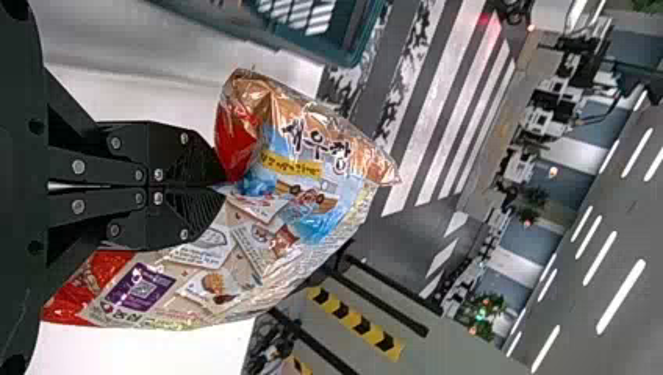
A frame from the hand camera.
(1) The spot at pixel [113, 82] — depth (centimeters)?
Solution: 30.3 centimeters.
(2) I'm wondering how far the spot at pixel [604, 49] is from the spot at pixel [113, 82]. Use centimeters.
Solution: 989.1 centimeters.
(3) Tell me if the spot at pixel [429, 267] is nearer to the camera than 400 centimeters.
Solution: No.
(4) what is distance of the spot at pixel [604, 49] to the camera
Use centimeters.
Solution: 741.8 centimeters.
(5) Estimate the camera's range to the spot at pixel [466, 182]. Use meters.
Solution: 6.030 meters.
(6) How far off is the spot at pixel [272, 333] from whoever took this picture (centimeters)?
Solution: 237.2 centimeters.
